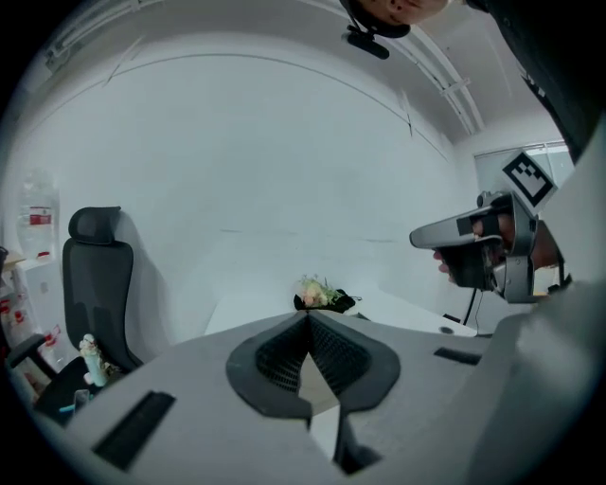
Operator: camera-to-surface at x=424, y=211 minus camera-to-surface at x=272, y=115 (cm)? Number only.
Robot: 44.5
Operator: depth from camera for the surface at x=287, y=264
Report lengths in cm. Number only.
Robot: 64.2
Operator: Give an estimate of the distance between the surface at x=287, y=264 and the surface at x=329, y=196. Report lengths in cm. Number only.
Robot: 39.5
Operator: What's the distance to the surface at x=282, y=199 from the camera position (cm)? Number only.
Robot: 61.7
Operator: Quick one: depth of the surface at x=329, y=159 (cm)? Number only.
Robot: 68.3
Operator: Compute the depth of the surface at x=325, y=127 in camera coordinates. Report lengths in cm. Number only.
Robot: 66.5
